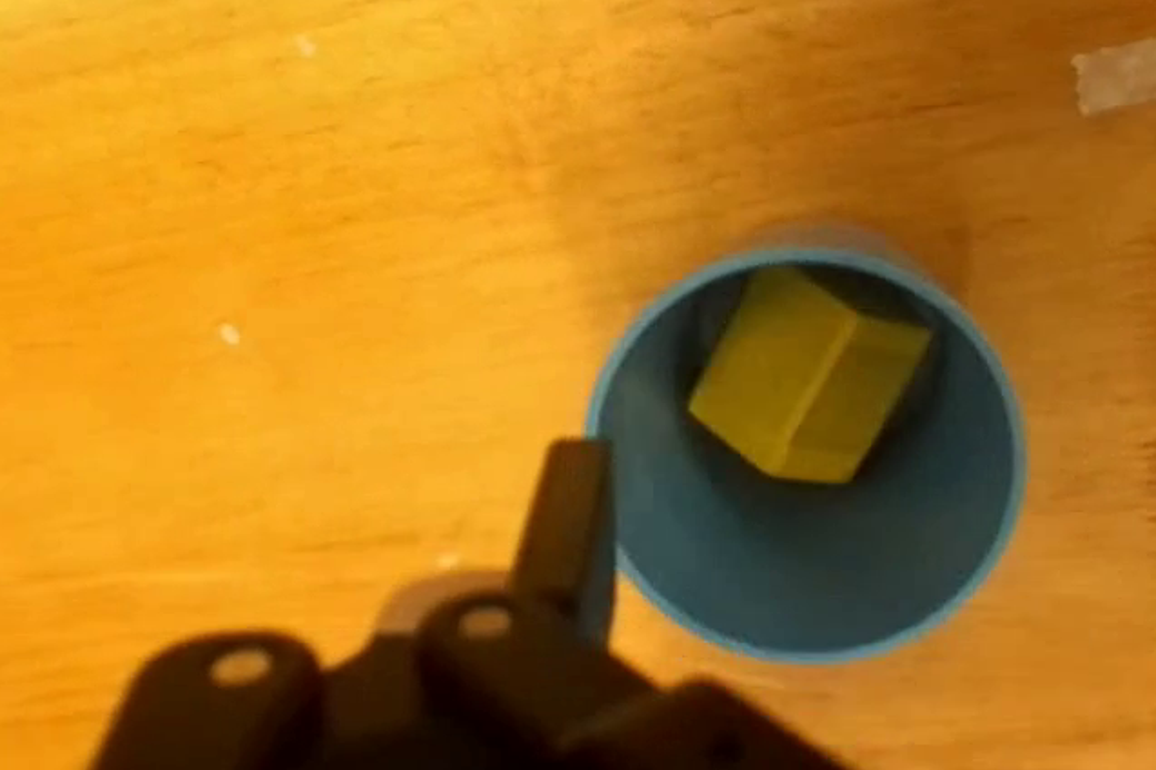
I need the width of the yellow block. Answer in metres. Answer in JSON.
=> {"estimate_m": 0.041}
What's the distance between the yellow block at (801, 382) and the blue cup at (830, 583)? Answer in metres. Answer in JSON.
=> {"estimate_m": 0.044}
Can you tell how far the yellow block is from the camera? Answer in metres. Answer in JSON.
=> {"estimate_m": 0.285}
